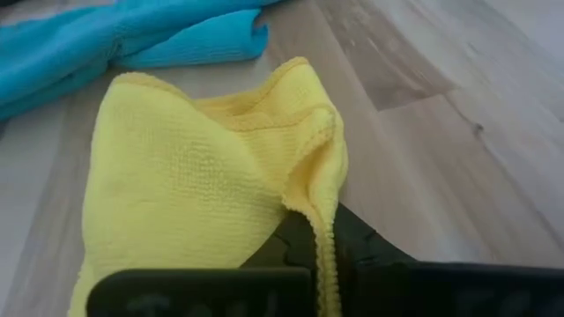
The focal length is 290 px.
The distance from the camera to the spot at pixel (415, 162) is 10.2 centimetres.
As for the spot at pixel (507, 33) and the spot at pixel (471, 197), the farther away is the spot at pixel (507, 33).
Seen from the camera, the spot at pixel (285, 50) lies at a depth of 15.1 centimetres.
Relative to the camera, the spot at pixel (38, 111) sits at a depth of 16.5 centimetres.
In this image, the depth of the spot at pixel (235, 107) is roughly 13.6 centimetres.
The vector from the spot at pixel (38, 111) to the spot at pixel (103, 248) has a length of 11.9 centimetres.
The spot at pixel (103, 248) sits 9.9 centimetres from the camera.
